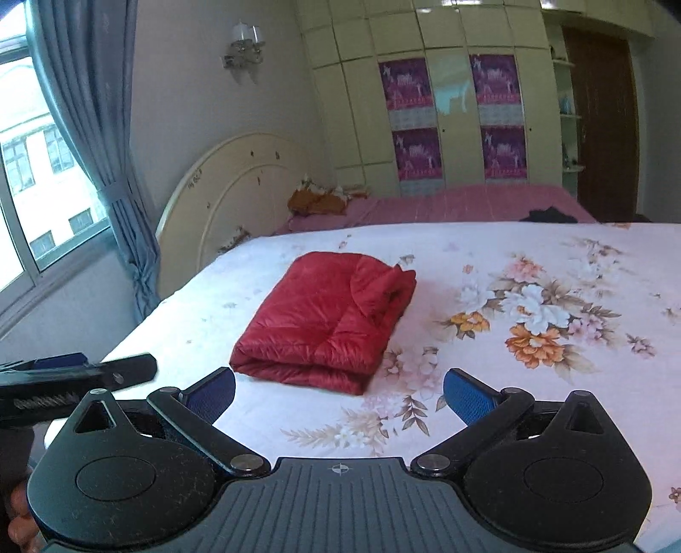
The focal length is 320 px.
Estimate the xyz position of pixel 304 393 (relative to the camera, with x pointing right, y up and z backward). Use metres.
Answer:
(-0.049, -0.132, -0.407)

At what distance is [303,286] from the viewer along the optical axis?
1.703 feet

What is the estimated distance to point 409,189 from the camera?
2.607 m

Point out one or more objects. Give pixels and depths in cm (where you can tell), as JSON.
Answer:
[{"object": "dark door", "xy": [604, 119]}, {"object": "wardrobe", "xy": [447, 106], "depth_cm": 211.7}, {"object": "pink-covered bed", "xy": [447, 204], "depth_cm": 179.9}]

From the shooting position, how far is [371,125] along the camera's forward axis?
7.848ft

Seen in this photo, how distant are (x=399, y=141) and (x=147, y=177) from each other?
2.031m

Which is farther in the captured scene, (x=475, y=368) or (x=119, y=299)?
(x=119, y=299)

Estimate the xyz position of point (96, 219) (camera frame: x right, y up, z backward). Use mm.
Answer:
(-917, 282, -901)

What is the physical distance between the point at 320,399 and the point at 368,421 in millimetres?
74

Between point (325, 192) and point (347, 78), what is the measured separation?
1.122 m

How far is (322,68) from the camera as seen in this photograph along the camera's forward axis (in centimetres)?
218.6

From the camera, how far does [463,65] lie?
73.50 inches

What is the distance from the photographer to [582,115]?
198.0 cm

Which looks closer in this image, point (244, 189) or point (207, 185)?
point (207, 185)

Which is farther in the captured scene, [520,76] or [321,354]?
[520,76]

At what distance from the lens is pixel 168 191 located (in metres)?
1.152

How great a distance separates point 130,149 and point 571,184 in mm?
3451

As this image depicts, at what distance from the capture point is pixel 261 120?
1.717 metres
